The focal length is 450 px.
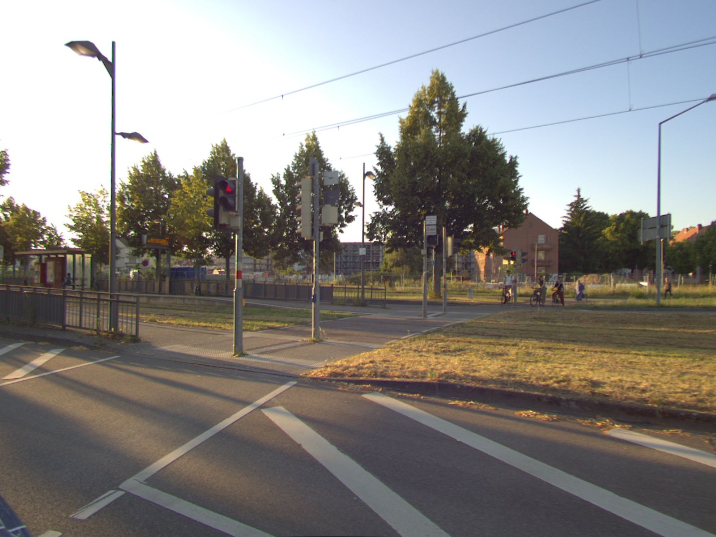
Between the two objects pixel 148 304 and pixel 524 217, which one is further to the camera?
pixel 524 217

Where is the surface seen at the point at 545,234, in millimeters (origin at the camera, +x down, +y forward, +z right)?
(-5914, 81430, 33310)

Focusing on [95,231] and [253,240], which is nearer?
[95,231]

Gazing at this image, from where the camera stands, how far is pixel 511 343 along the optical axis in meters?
9.13

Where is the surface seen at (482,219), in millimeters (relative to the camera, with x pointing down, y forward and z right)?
(-3083, 28932, 7908)

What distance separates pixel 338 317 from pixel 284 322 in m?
2.41

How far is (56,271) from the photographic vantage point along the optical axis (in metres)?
32.6

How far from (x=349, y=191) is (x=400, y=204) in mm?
8133

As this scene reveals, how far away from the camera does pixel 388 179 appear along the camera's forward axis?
27212 mm

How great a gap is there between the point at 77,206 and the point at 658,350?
34.0 m

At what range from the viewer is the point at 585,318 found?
1498 cm

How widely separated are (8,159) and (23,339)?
32.3 feet

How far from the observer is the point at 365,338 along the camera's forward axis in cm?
1049

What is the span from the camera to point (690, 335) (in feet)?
35.5

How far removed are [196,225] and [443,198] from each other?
50.0ft

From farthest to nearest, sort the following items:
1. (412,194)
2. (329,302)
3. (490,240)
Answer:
(490,240), (412,194), (329,302)

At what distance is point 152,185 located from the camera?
43.5 meters

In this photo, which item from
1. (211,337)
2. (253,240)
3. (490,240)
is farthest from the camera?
(253,240)

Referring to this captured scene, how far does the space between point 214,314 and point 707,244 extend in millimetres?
88265

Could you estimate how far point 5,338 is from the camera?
33.5 ft

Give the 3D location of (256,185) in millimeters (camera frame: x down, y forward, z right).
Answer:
(-7386, 40139, -9222)

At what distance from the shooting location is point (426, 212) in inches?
1193

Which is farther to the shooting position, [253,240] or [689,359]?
[253,240]
